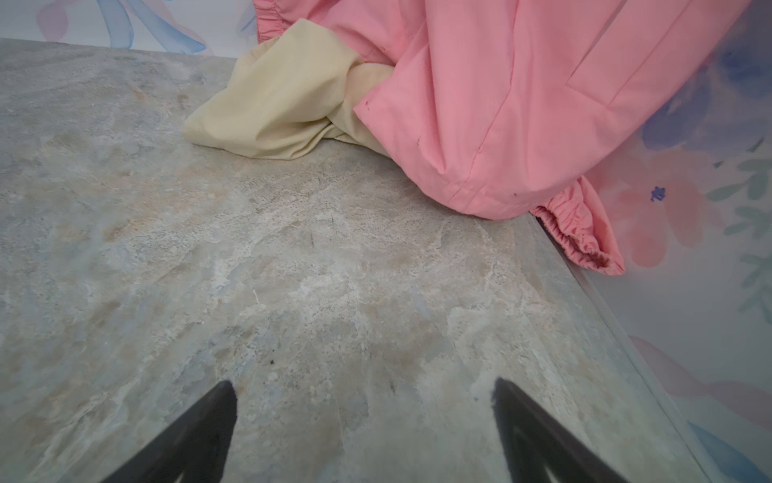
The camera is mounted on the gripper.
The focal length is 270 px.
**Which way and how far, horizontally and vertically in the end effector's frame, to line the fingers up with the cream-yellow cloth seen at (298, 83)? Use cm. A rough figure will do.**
left: 5 centimeters and up: 10 centimeters

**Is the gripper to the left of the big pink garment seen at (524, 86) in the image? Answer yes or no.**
yes

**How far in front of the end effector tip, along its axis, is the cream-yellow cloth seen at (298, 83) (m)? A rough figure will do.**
0.19 meters

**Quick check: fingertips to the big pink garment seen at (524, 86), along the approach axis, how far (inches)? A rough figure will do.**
7 inches

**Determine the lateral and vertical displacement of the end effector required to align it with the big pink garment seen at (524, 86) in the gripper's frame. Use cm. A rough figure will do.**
right: 12 centimeters and up: 9 centimeters

